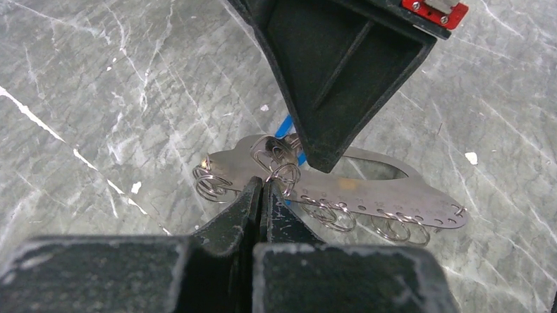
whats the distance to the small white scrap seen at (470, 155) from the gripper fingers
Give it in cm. 16.6 cm.
